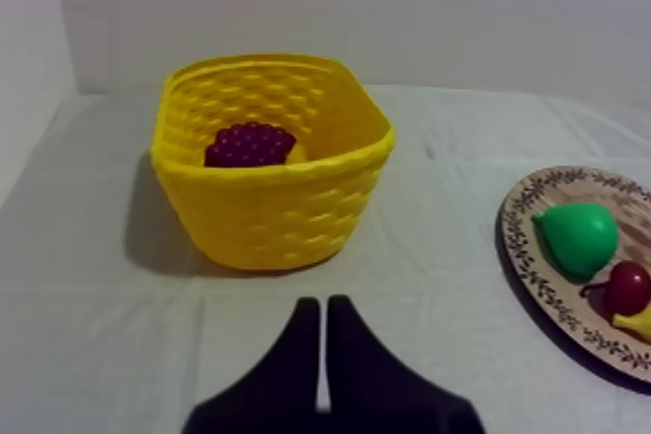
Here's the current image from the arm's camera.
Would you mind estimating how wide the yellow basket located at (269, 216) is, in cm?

I'd say 17.2 cm.

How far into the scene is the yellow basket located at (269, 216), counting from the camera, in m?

Approximately 0.322 m.

